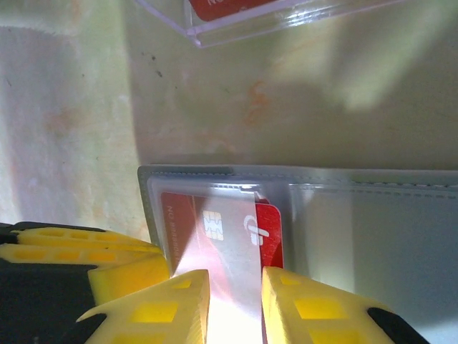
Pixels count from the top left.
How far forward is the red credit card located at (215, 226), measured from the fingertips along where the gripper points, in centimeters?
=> 2cm
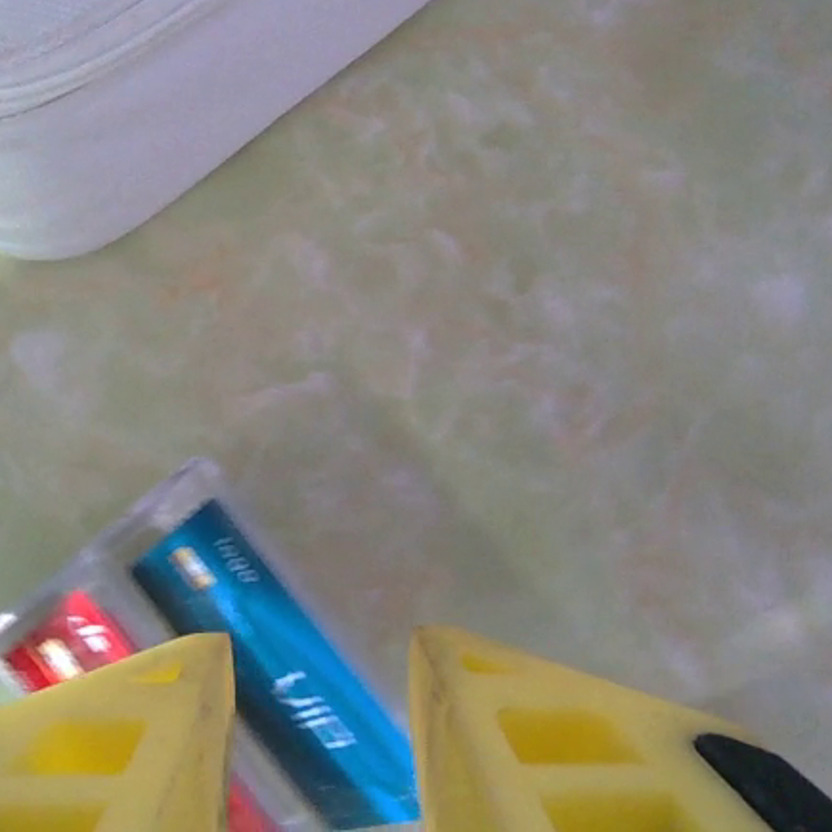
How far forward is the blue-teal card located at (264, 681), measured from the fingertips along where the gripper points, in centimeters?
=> 6cm
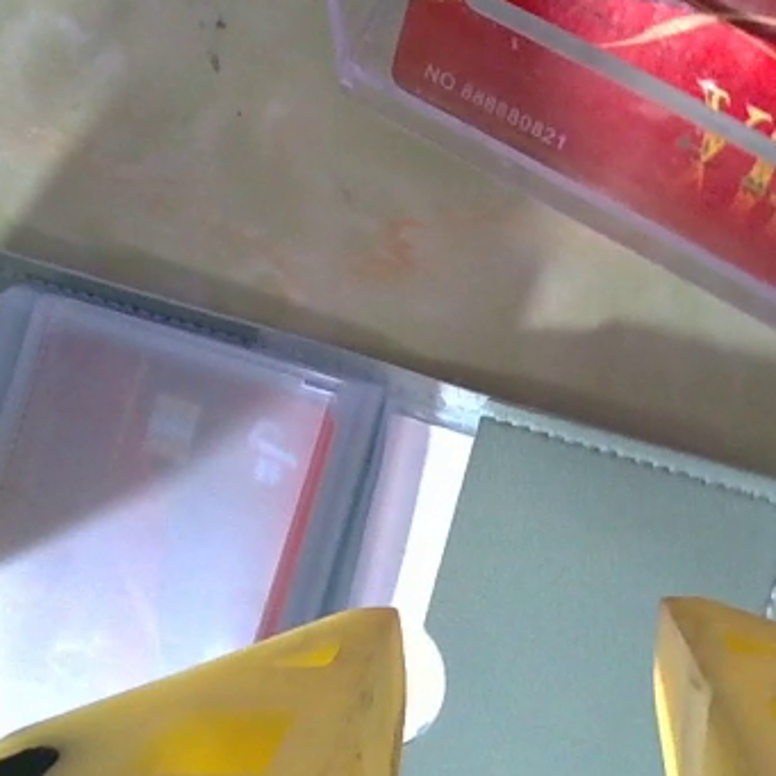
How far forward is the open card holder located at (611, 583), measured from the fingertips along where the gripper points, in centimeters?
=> 5cm
